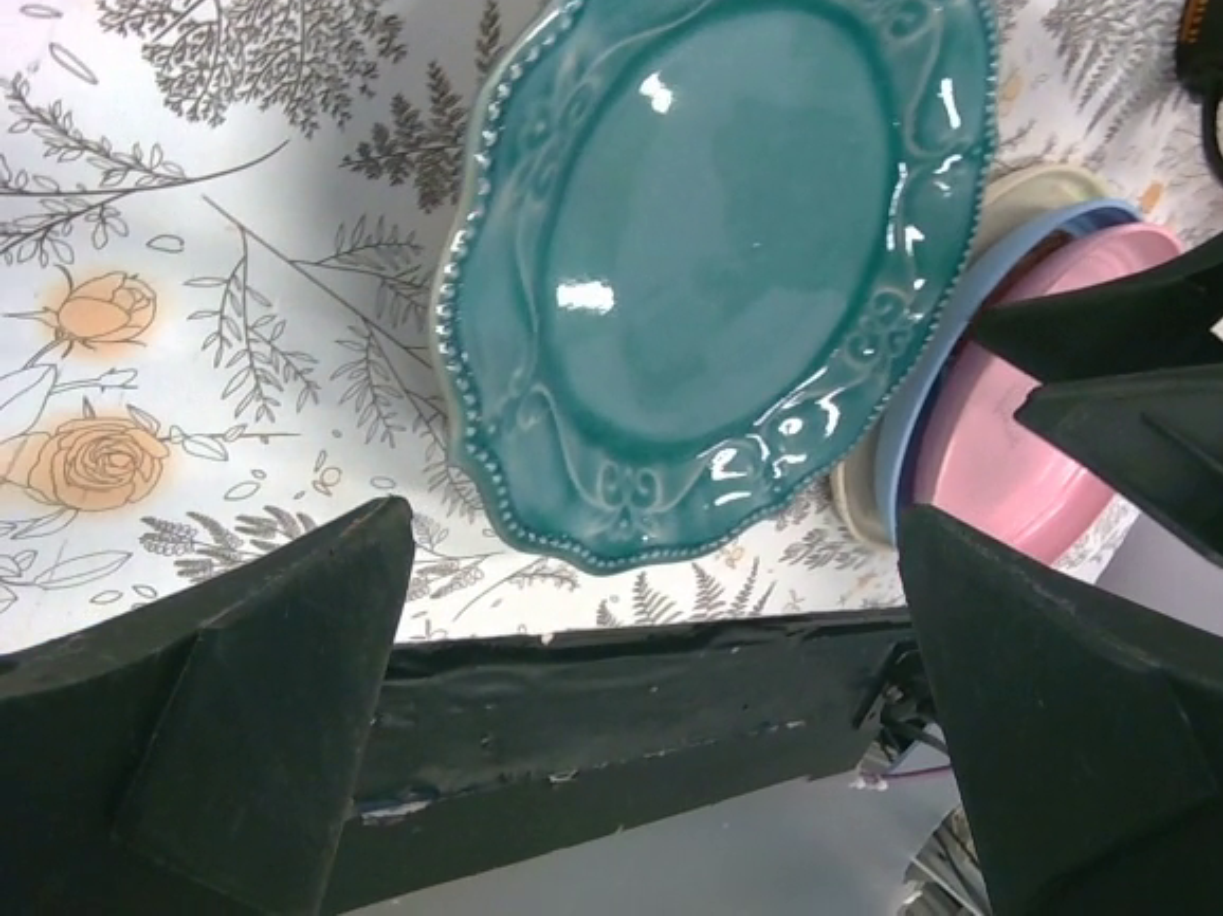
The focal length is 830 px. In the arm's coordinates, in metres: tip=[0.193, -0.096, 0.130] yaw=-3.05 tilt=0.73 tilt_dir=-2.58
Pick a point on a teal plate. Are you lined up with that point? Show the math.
Teal plate: pixel (731, 153)
Where the gripper would land if lowered vertically: (489, 379)
Error right in the image ≈ 0.084 m
Error up in the image ≈ 0.035 m
Image right, in the arm's axes = (cos(yaw), sin(yaw)) = (cos(-3.05), sin(-3.05)) = (-0.996, -0.091)
Image up, in the arm's axes = (-sin(yaw), cos(yaw)) = (0.091, -0.996)
Move = error right × image right + error up × image up = 0.084 × (-0.996, -0.091) + 0.035 × (0.091, -0.996) = (-0.080, -0.043) m
Goal = tip + move = (0.193, -0.096) + (-0.080, -0.043) = (0.113, -0.139) m
Distance to move = √((-0.080)² + (-0.043)²) = 0.091 m
Lined up (within 0.02 m)? 0.091 ≥ 0.02, so no
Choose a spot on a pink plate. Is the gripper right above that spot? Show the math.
Pink plate: pixel (984, 470)
Where the gripper would land if lowered vertically: (489, 379)
Error right in the image ≈ 0.265 m
Error up in the image ≈ -0.152 m
Image right, in the arm's axes = (cos(yaw), sin(yaw)) = (cos(-3.05), sin(-3.05)) = (-0.996, -0.091)
Image up, in the arm's axes = (-sin(yaw), cos(yaw)) = (0.091, -0.996)
Move = error right × image right + error up × image up = 0.265 × (-0.996, -0.091) + (-0.152) × (0.091, -0.996) = (-0.278, 0.127) m
Goal = tip + move = (0.193, -0.096) + (-0.278, 0.127) = (-0.085, 0.031) m
Distance to move = √((-0.278)² + 0.127²) = 0.306 m
Lined up (within 0.02 m)? 0.306 ≥ 0.02, so no
